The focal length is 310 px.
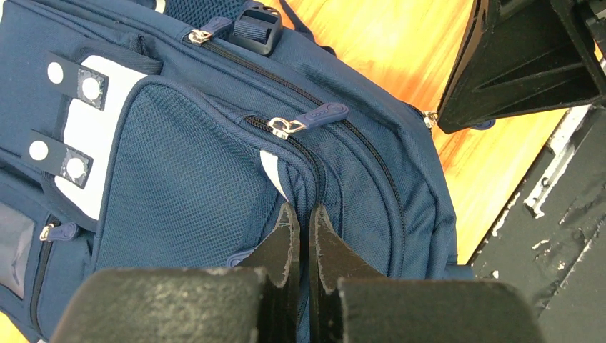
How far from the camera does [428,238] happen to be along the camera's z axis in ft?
0.60

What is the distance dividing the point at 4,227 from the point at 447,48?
416 millimetres

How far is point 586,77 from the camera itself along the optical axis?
14.0 centimetres

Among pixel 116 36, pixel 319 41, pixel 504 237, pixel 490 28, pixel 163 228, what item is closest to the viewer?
pixel 490 28

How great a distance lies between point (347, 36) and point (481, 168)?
0.18m

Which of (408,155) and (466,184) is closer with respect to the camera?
(408,155)

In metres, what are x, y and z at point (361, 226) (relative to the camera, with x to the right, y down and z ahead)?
(0.027, 0.026, 0.157)

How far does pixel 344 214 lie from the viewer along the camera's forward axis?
0.15 m

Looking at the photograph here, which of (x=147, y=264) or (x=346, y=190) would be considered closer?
(x=346, y=190)

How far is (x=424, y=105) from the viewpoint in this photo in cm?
29.0

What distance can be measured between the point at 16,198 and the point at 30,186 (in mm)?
20

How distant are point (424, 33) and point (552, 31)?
18.3 centimetres

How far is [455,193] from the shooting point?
274 millimetres

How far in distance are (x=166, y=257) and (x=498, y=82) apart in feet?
0.67

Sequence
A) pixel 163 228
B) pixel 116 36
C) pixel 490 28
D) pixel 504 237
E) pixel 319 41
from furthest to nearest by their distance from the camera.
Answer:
pixel 319 41 → pixel 504 237 → pixel 116 36 → pixel 163 228 → pixel 490 28

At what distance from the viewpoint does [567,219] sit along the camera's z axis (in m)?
0.25

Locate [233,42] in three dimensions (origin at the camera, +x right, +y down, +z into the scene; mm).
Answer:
(-54, -95, 220)

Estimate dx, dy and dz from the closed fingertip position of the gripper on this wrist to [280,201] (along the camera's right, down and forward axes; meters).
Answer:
(-0.013, -0.004, 0.005)

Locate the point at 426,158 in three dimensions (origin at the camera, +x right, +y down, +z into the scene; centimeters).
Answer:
(6.9, -0.9, 18.1)

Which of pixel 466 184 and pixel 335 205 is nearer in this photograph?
pixel 335 205

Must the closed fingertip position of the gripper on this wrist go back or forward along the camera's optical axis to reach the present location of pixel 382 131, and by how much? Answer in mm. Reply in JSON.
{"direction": "forward", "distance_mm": 35}

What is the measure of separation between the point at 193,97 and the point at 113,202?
8.8cm

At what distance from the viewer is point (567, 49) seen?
0.14 meters

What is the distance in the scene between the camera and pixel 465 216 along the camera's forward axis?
269mm

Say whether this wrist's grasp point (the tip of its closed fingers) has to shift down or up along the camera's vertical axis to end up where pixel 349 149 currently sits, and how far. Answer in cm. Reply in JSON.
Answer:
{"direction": "up", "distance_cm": 3.0}

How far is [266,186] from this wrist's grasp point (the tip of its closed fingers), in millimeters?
23

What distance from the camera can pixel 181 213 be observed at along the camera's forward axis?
0.17 m
